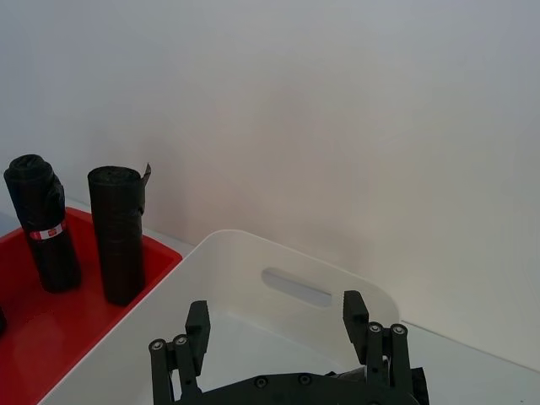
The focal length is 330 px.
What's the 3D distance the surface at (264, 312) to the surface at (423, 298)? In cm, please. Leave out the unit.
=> 19.5
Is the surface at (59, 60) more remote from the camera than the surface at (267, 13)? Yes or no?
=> Yes
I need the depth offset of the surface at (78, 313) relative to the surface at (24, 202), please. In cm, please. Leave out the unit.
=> 5.6
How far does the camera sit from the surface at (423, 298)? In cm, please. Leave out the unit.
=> 40.1
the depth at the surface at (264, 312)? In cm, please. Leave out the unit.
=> 37.5
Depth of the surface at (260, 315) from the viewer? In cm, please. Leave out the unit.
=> 37.8
